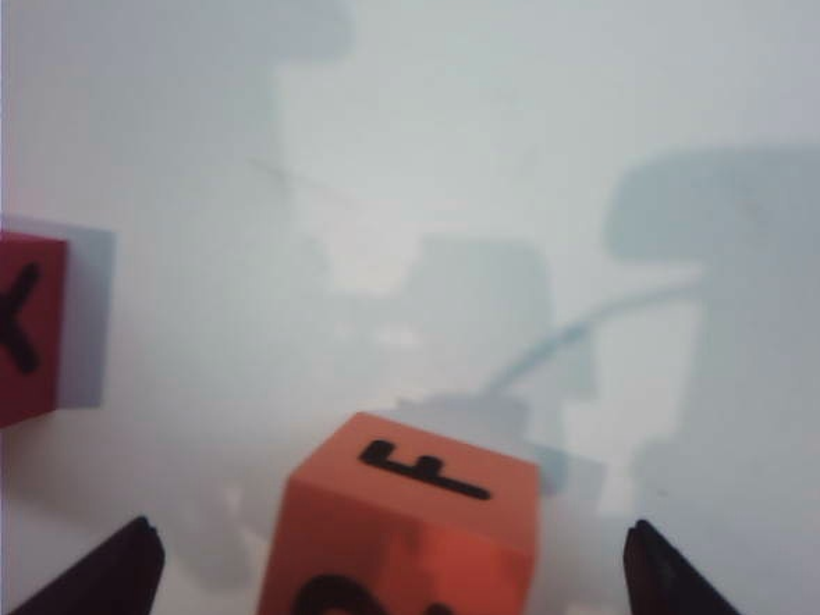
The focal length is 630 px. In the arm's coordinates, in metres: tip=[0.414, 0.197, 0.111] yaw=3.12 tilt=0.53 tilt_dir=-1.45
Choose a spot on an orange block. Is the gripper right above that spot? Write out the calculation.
Orange block: at (407, 532)
Going straight down, the gripper lands at: (441, 441)
Error right in the image ≈ -0.003 m
Error up in the image ≈ -0.009 m
Image right, in the arm's axes = (cos(yaw), sin(yaw)) = (cos(3.12), sin(3.12)) = (-1.000, 0.022)
Image up, in the arm's axes = (-sin(yaw), cos(yaw)) = (-0.022, -1.000)
Move = error right * image right + error up * image up = -0.003 * (-1.000, 0.022) + (-0.009) * (-0.022, -1.000) = (0.003, 0.009) m
Goal = tip + move = (0.414, 0.197) + (0.003, 0.009) = (0.417, 0.206) m
Length of the move = sqrt(0.003^2 + 0.009^2) = 0.009 m
Lined up (within 0.02 m)? 0.009 < 0.02, so yes
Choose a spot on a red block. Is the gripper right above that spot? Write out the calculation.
Red block: at (32, 260)
Going straight down, the gripper lands at: (441, 441)
Error right in the image ≈ -0.112 m
Error up in the image ≈ 0.043 m
Image right, in the arm's axes = (cos(yaw), sin(yaw)) = (cos(3.12), sin(3.12)) = (-1.000, 0.022)
Image up, in the arm's axes = (-sin(yaw), cos(yaw)) = (-0.022, -1.000)
Move = error right * image right + error up * image up = -0.112 * (-1.000, 0.022) + 0.043 * (-0.022, -1.000) = (0.111, -0.045) m
Goal = tip + move = (0.414, 0.197) + (0.111, -0.045) = (0.525, 0.152) m
Length of the move = sqrt(0.111^2 + (-0.045)^2) = 0.120 m
Lined up (within 0.02 m)? 0.120 >= 0.02, so no
